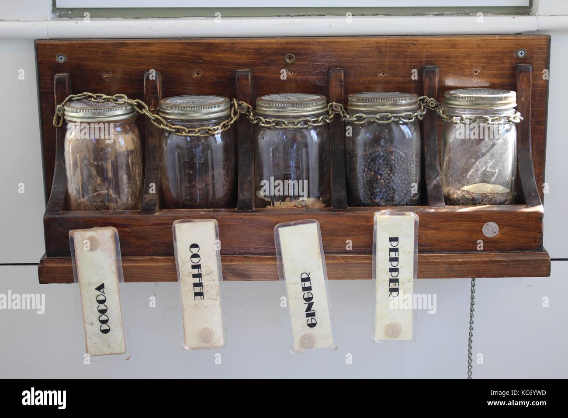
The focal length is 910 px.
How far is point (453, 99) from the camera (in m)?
0.963
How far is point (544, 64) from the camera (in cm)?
100.8
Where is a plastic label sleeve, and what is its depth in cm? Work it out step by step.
Position in the image: (199, 282)
Endpoints: (193, 221), (205, 347)
Size in pixels = √((205 - 193)² + (347 - 221)²) = 127 px
True size ≈ 13.1 cm
Depth = focal length · true size / size in pixels = 910 · 13.1 / 127 = 93.9 cm
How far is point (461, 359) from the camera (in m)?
1.115
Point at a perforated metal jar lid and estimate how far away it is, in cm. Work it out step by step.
Position in the image: (480, 98)
Endpoints: (446, 98), (516, 99)
Size in pixels = √((516 - 446)² + (99 - 98)²) = 70 px
True size ≈ 7.4 cm
Depth = focal length · true size / size in pixels = 910 · 7.4 / 70 = 96.2 cm
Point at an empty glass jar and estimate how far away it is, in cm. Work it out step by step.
Position in the image: (479, 147)
Endpoints: (477, 203), (481, 88)
Size in pixels = √((481 - 477)² + (203 - 88)²) = 115 px
True size ≈ 12.1 cm
Depth = focal length · true size / size in pixels = 910 · 12.1 / 115 = 95.7 cm
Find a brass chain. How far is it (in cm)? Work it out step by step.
Position in the image: (289, 123)
Endpoints: (57, 113), (520, 119)
Size in pixels = √((520 - 57)² + (119 - 113)²) = 463 px
True size ≈ 48.8 cm
Depth = focal length · true size / size in pixels = 910 · 48.8 / 463 = 95.9 cm
